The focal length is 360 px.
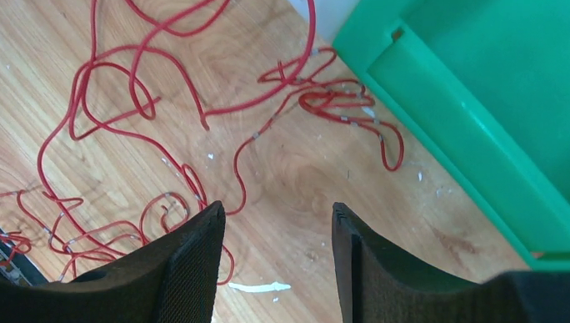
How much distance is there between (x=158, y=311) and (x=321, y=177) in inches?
4.22

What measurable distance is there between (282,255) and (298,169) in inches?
1.82

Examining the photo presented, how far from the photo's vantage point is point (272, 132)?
0.17 m

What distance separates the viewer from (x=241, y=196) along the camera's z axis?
0.18m

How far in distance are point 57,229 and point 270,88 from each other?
0.504 feet

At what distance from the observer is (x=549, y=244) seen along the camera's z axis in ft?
0.38

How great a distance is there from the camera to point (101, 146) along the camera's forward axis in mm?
193

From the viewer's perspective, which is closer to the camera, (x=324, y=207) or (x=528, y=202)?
(x=528, y=202)

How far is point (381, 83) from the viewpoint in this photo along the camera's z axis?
12.0 cm

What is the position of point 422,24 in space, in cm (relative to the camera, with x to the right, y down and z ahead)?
(5.6, -5.5, 14.3)

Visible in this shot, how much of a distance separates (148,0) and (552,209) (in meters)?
0.18

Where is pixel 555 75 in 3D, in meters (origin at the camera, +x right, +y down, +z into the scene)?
(0.106, -0.034, 0.136)

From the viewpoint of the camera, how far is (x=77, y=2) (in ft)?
0.58

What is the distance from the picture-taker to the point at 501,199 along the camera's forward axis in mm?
118

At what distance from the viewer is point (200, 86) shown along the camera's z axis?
173 millimetres

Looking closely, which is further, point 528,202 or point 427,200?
point 427,200

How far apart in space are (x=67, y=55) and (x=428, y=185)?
189 mm

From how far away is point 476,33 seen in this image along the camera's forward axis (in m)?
0.14

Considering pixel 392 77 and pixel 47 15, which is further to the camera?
pixel 47 15

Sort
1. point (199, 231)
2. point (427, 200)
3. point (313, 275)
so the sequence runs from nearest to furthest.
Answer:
point (199, 231)
point (427, 200)
point (313, 275)

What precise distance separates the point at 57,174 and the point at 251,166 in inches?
4.54

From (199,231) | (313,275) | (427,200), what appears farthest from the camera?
(313,275)

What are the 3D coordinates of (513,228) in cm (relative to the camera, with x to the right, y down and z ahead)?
(7.9, 2.3, 12.1)
